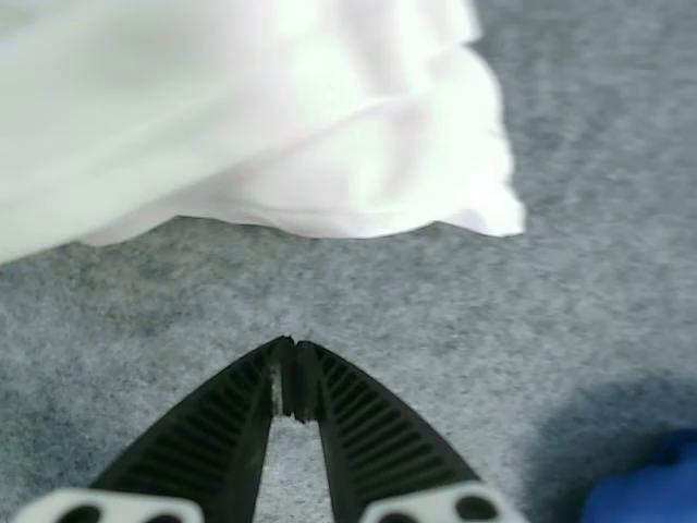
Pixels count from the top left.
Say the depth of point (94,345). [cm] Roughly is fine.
roughly 16 cm
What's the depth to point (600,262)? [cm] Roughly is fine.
roughly 16 cm
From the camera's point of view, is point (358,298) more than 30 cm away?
no
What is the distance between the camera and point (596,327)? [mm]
roughly 166 mm
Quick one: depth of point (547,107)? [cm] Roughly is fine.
roughly 14 cm
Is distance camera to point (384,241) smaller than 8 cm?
no
